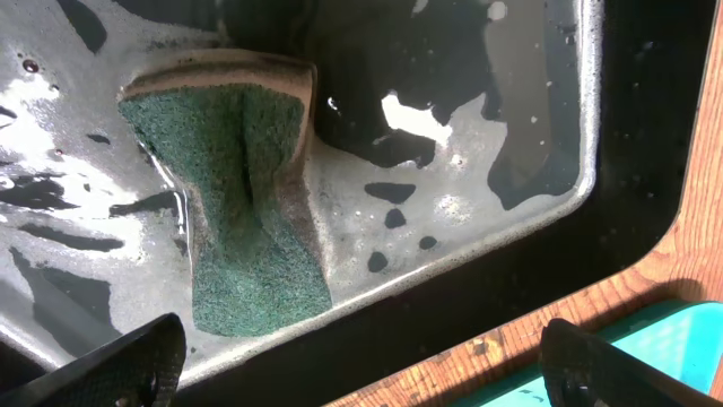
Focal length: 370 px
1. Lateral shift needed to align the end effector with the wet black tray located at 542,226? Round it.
Right 4 inches
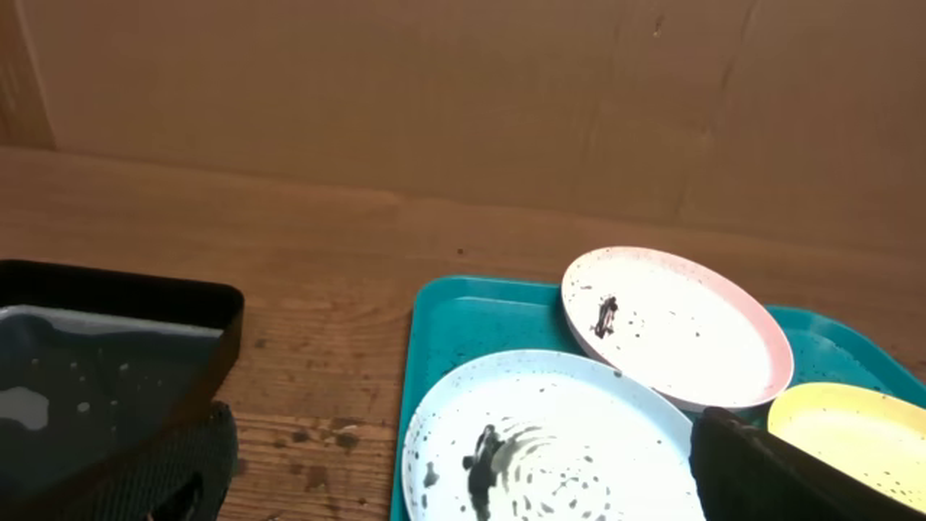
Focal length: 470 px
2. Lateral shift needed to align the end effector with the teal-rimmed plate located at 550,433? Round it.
Right 2 inches
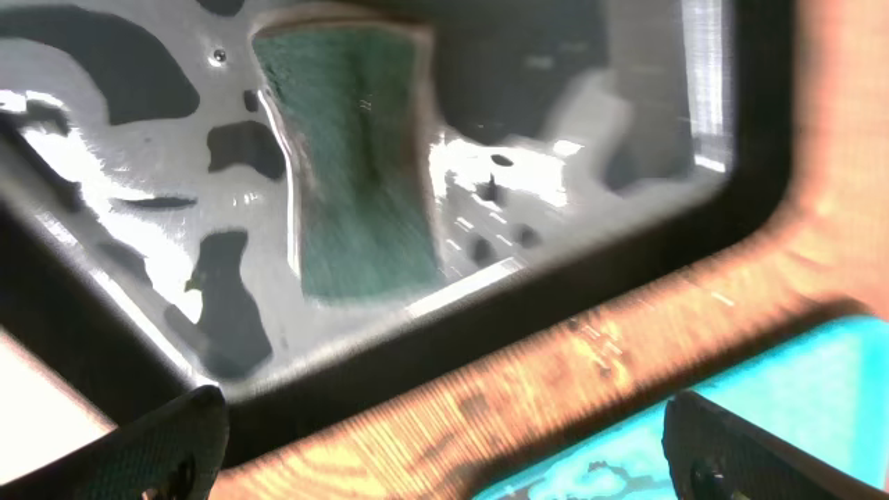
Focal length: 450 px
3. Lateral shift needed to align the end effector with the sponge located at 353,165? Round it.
Left 1 inch
